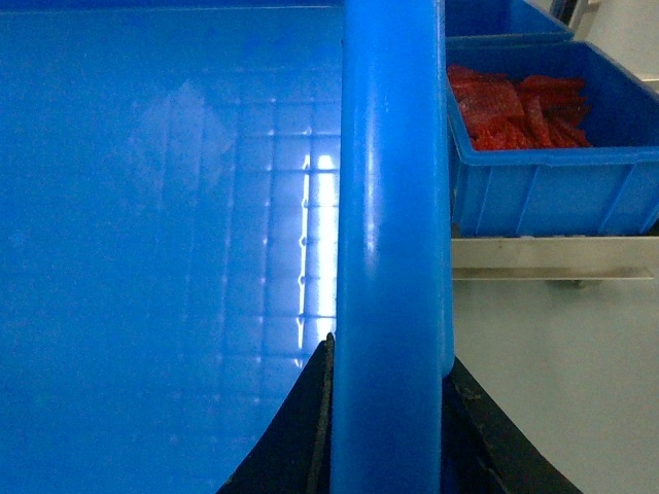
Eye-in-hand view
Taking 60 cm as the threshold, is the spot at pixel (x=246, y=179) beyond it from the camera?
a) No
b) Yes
a
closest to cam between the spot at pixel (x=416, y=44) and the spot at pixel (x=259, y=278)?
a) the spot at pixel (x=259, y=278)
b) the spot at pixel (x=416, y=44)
b
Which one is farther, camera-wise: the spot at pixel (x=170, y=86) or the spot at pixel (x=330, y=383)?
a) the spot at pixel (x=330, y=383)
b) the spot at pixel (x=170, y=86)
b
